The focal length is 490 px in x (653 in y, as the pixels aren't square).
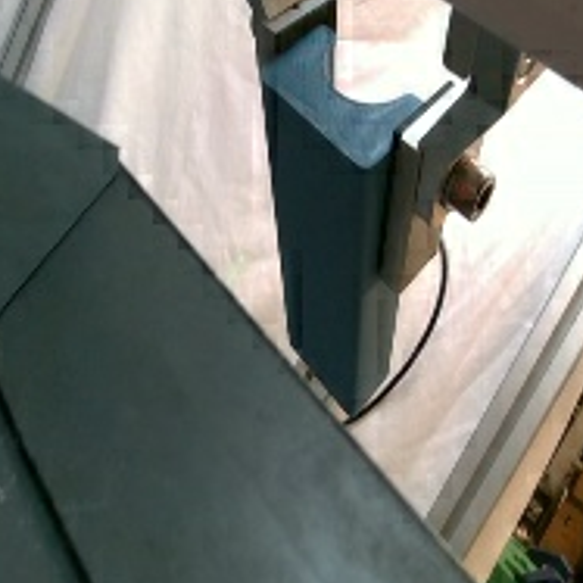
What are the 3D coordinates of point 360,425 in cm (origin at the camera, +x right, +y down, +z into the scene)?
(7.2, 10.6, 50.8)

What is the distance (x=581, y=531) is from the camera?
387.3 cm

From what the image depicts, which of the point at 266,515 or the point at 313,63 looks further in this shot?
the point at 266,515

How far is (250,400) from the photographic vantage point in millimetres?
427

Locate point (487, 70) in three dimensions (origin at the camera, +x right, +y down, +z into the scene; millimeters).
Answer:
(39, -33, 96)

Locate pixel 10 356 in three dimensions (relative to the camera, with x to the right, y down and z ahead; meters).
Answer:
(-0.251, 0.044, 0.447)

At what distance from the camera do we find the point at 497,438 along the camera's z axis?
399 mm

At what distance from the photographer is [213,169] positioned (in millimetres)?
664

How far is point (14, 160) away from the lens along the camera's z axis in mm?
498

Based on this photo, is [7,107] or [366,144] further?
[7,107]

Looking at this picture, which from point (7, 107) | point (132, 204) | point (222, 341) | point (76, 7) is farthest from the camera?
point (76, 7)

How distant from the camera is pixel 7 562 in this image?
1.075 feet

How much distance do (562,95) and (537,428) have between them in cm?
24.8

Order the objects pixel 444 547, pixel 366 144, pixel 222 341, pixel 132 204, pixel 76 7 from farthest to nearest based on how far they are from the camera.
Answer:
pixel 76 7
pixel 132 204
pixel 222 341
pixel 444 547
pixel 366 144

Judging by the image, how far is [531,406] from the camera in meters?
0.388

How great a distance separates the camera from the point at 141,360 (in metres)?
0.447

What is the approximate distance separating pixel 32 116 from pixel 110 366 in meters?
0.228

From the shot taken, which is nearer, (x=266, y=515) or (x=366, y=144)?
(x=366, y=144)

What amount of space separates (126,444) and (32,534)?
0.078 metres

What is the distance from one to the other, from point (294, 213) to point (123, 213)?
0.461m

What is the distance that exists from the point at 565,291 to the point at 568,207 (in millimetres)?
75

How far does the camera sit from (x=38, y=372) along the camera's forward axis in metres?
0.438

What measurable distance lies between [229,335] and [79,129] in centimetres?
26.7
